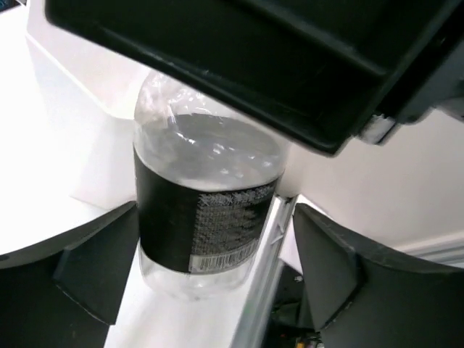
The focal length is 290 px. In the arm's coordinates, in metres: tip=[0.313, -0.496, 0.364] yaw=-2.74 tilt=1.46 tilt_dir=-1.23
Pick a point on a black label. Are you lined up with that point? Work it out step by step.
Black label: pixel (206, 210)
Spot straight below the gripper: (216, 208)
Error right in the image ≈ -0.021 m
Error up in the image ≈ -0.019 m
Image right, in the arm's axes = (cos(yaw), sin(yaw)) = (cos(-2.74), sin(-2.74)) = (-0.920, -0.391)
Image up, in the arm's axes = (-sin(yaw), cos(yaw)) = (0.391, -0.920)
Move = error right × image right + error up × image up = -0.021 × (-0.920, -0.391) + (-0.019) × (0.391, -0.920) = (0.012, 0.026) m
New position = tip + move = (0.313, -0.496) + (0.012, 0.026) = (0.325, -0.470) m
Length of the move = √(0.012² + 0.026²) = 0.029 m
Lined up (within 0.02 m)? 0.029 ≥ 0.02, so no
